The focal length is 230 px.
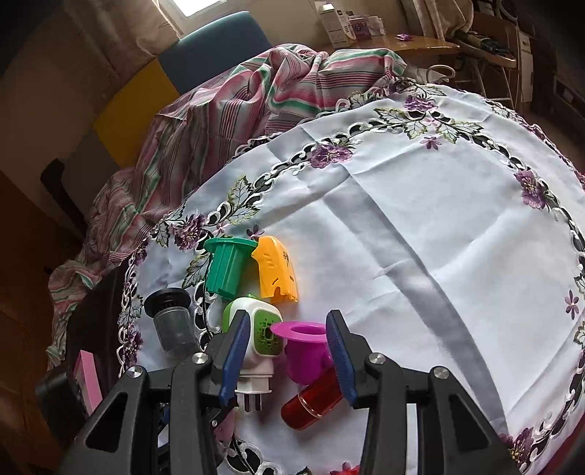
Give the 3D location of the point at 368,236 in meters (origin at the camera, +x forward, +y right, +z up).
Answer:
(0.207, 0.078, 0.018)

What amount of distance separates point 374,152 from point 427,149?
0.07 meters

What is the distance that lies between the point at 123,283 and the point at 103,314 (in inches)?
4.21

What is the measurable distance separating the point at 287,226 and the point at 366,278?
0.358 feet

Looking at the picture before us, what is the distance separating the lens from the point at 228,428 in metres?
0.15

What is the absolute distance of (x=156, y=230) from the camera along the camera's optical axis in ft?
1.24

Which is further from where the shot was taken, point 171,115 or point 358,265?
point 171,115

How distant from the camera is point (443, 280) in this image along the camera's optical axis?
15.5cm

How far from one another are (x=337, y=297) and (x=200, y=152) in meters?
0.44

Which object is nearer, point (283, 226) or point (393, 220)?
point (393, 220)

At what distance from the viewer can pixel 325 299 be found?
0.642 ft

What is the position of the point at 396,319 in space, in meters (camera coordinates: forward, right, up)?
(0.161, 0.087, -0.051)

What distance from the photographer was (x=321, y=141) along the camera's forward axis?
30.1 centimetres

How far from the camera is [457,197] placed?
0.18m

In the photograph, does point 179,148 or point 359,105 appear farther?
point 179,148

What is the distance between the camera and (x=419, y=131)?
24.6cm

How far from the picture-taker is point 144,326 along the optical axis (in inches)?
10.54

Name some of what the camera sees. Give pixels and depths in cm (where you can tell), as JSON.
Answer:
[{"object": "red cylinder", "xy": [314, 402], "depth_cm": 13.3}, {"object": "wooden desk", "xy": [421, 44]}, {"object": "white tablecloth", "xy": [421, 238], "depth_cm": 18.2}, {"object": "pink box", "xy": [88, 380]}, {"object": "magenta cup", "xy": [305, 351], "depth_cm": 14.8}]
